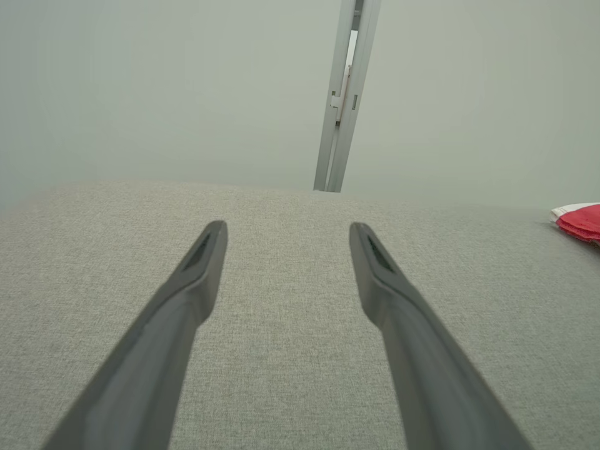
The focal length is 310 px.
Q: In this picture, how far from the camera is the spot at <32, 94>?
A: roughly 66.1 cm
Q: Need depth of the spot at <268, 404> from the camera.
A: roughly 20.7 cm
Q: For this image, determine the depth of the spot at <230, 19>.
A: roughly 63.9 cm
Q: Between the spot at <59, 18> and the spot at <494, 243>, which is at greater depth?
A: the spot at <59, 18>
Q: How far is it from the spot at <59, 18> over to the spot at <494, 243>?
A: roughly 93.9 cm
